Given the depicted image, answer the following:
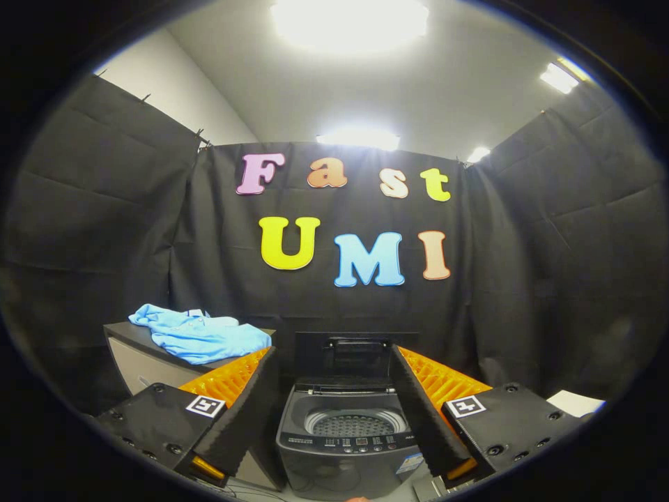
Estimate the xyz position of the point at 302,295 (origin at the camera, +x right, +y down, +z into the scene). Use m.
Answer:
(-0.163, 0.252, 1.112)

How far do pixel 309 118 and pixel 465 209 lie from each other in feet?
7.282

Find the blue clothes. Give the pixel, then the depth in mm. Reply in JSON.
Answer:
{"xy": [198, 336], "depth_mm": 391}

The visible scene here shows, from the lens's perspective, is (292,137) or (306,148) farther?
(292,137)

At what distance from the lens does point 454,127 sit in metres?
2.128

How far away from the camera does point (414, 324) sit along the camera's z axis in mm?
1055

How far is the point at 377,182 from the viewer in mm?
1251

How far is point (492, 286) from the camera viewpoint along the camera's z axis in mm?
920

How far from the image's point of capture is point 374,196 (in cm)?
123.1

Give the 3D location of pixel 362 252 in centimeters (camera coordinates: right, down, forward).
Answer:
(13.9, 0.6, 114.6)

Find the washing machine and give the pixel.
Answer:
(344, 435)

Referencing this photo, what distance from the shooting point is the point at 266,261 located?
1144 millimetres

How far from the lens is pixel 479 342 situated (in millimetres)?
888

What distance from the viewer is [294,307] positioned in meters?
1.097

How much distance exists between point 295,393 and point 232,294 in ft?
2.355

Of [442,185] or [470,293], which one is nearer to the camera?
[470,293]

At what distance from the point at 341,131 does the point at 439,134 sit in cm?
124.4

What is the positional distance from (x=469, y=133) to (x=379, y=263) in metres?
2.532

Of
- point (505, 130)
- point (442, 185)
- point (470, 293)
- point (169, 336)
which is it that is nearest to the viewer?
point (169, 336)

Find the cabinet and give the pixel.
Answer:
(132, 362)
